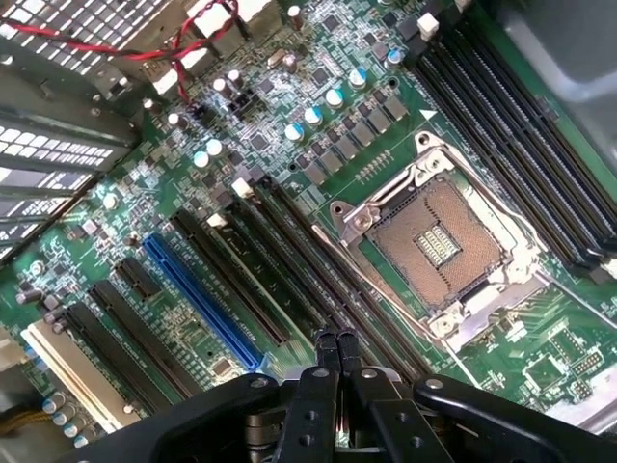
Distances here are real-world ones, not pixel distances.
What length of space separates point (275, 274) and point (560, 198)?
0.152 metres

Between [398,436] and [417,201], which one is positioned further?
[417,201]

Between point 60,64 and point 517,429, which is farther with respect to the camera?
point 60,64

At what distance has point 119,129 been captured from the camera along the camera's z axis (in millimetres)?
189

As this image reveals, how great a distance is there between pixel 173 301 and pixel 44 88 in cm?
11.7

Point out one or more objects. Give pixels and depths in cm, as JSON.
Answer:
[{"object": "empty processor socket", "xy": [439, 242], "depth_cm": 19.8}]

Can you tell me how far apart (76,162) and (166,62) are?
0.209ft

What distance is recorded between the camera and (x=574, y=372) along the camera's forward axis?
201 millimetres

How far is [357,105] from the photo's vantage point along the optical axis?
194 mm

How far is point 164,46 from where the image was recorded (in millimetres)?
181

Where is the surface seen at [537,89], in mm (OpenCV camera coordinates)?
(115, -73, 188)

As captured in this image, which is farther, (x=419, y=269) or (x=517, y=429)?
(x=419, y=269)

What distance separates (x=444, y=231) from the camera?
19.6cm

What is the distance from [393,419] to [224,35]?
0.172 metres

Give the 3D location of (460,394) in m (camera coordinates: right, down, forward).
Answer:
(0.039, 0.041, 0.097)

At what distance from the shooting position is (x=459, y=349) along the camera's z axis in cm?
20.2

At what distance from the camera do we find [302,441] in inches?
2.99

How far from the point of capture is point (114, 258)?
0.210 m
